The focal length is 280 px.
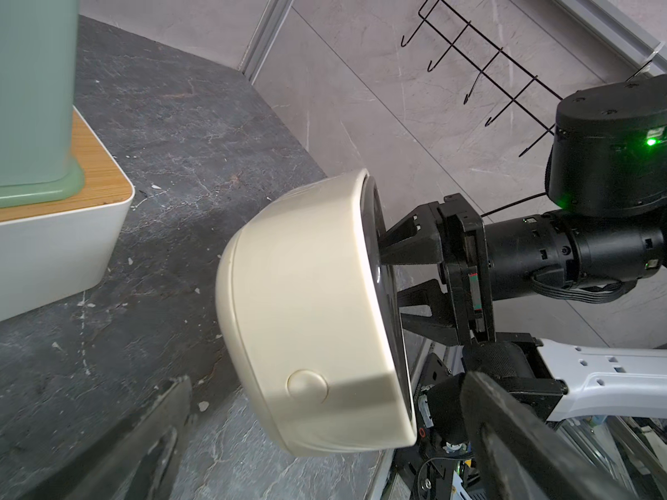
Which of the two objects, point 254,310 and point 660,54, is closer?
point 254,310

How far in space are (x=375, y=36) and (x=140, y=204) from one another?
571mm

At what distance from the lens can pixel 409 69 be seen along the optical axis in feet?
1.88

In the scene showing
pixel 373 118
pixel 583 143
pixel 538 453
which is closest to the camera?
pixel 538 453

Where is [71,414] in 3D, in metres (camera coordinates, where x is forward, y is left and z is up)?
(0.173, 0.161, -0.094)

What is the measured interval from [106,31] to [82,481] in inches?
24.19

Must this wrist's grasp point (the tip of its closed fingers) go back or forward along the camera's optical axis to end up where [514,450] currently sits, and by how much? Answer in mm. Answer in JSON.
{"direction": "back", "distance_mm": 23}

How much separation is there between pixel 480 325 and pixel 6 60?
27.9 centimetres

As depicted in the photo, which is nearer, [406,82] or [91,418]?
[91,418]

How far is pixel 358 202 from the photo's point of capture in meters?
0.11

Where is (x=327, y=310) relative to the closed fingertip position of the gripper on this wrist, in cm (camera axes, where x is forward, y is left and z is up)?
(0.4, 0.1, 2.7)

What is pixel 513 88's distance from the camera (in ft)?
1.64

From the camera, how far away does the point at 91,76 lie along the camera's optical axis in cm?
35.2

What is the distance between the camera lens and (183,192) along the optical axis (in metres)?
0.34

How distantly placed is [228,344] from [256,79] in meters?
0.81

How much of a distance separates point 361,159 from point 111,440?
2.170 ft

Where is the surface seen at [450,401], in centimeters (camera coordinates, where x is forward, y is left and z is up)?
(32.2, -13.0, -15.8)

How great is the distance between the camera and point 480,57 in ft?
1.68

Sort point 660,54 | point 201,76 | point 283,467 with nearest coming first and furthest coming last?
1. point 283,467
2. point 660,54
3. point 201,76

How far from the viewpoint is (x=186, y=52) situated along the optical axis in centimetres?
56.9

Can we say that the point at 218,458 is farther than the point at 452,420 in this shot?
No

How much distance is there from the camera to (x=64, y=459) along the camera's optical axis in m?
0.16

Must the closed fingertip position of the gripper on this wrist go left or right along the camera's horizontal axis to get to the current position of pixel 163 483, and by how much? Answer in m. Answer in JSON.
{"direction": "left", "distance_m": 0.048}

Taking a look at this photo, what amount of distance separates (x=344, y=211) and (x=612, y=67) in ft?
1.97

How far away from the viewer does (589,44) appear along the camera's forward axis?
442mm

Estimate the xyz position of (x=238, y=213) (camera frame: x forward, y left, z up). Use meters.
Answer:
(0.380, 0.131, 0.047)

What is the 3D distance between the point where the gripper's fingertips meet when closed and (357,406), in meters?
0.02
